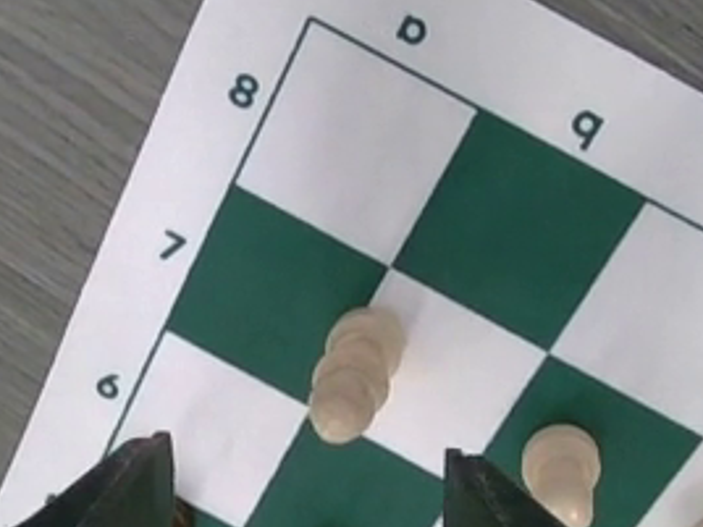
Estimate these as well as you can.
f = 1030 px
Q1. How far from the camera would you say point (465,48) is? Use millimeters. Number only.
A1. 197

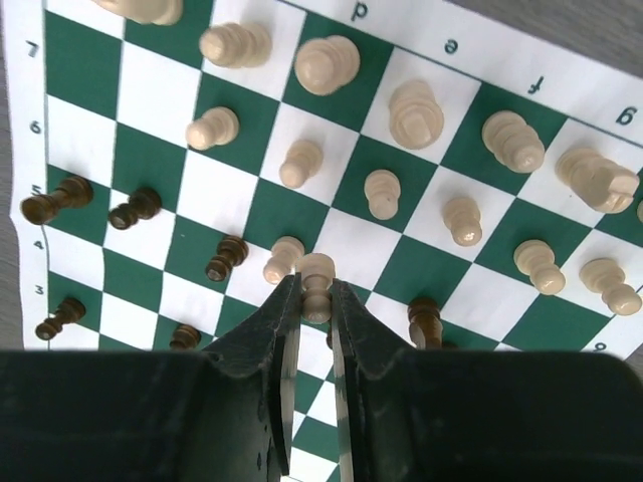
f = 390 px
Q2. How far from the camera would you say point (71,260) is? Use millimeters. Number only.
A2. 233

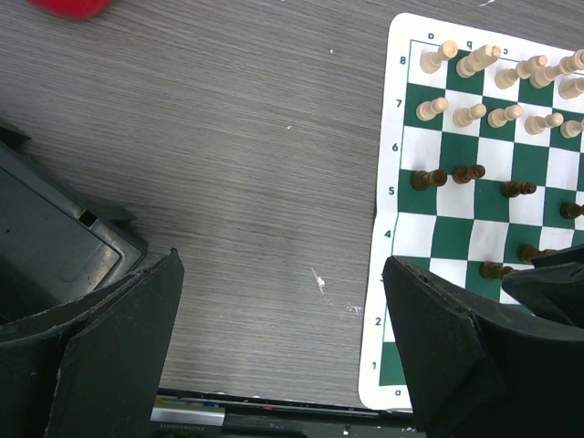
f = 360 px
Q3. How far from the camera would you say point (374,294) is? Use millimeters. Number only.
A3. 300

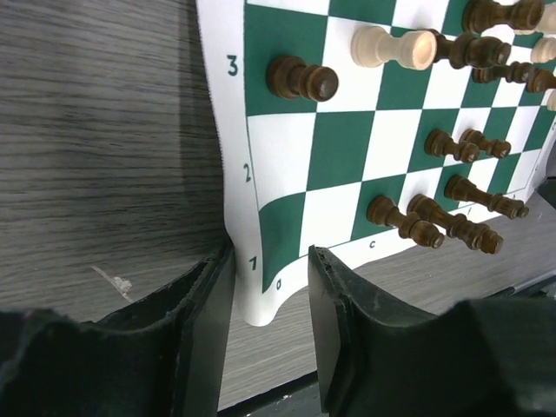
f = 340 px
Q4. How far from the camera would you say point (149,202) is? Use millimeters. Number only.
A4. 123

